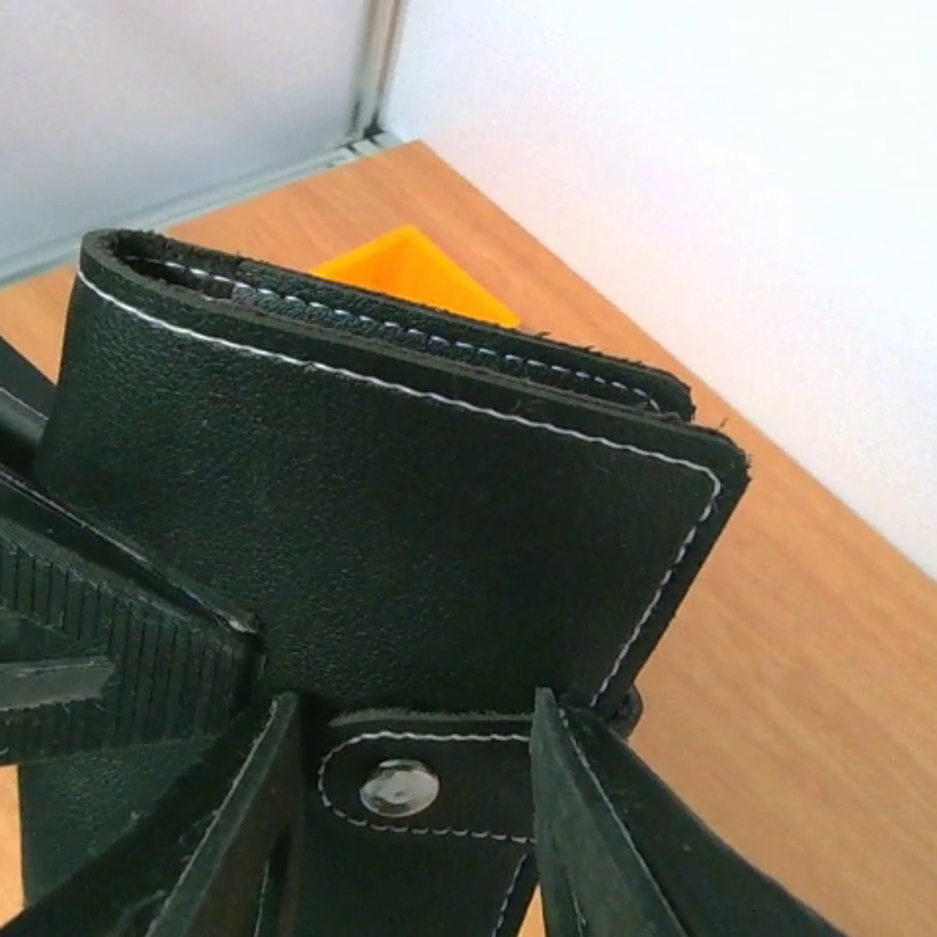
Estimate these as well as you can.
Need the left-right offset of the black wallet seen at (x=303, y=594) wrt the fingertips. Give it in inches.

Left by 0.5 in.

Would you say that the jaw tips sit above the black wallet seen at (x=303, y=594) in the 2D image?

No.

